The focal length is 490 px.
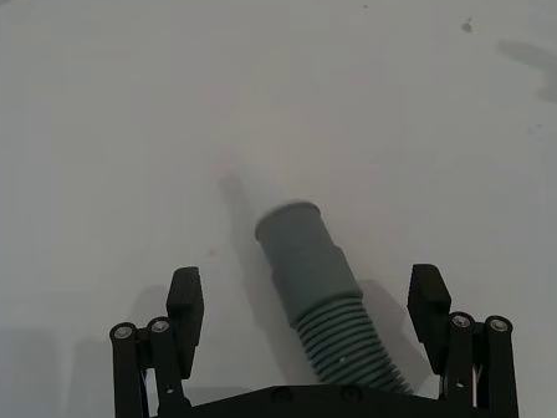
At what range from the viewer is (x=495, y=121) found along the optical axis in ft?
0.787

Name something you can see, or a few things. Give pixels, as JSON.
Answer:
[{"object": "smooth cuff", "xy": [295, 244]}]

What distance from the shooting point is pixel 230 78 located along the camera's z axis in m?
0.253

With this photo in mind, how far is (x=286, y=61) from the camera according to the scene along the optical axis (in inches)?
10.17

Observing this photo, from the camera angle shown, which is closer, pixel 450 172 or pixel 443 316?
pixel 443 316

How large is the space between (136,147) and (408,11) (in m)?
0.168

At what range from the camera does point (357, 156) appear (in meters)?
0.230

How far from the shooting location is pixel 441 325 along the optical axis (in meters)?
0.147

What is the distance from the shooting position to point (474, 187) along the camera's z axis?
22.1 centimetres

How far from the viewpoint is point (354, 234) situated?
0.210 meters

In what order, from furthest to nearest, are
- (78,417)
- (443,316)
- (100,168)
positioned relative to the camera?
(100,168) > (78,417) > (443,316)

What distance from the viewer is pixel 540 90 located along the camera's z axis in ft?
0.823

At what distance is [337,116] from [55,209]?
139mm

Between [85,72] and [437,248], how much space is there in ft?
0.640

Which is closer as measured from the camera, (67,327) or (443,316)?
(443,316)

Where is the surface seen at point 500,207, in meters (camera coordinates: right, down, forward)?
(0.099, -0.001, 0.216)

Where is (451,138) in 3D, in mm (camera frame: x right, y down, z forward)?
(83, -34, 234)

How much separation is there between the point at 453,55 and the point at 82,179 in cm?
19.9
